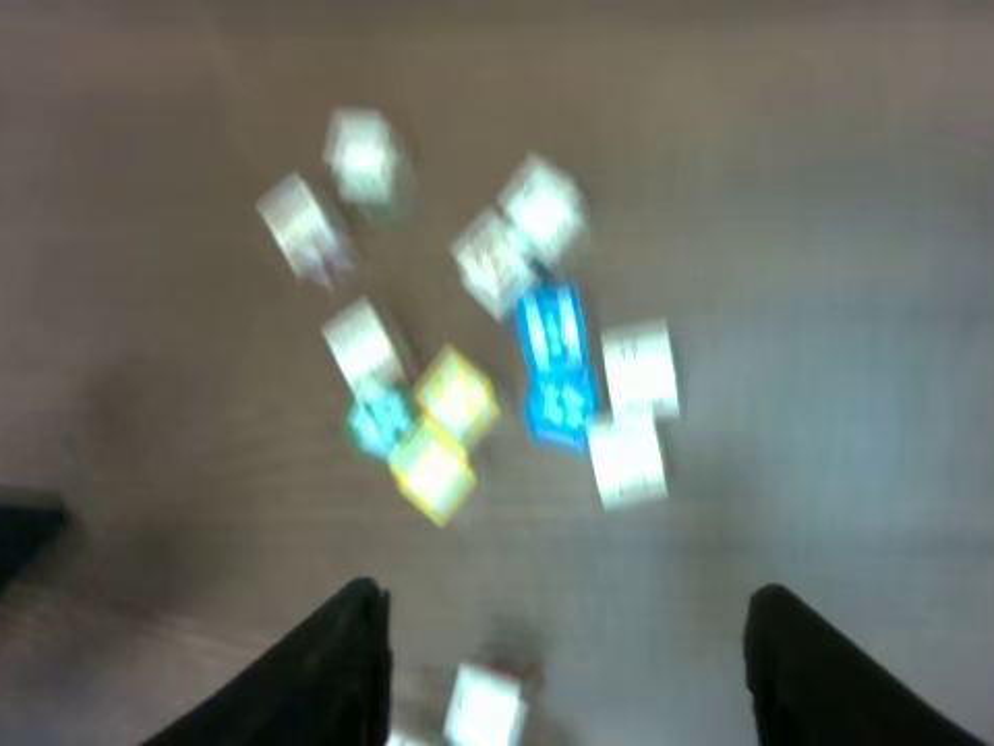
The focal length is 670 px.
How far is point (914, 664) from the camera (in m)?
0.289
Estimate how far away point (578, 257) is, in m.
0.356
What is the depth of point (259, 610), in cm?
36.1
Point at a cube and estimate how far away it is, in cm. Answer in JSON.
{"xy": [638, 351], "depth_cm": 31.4}
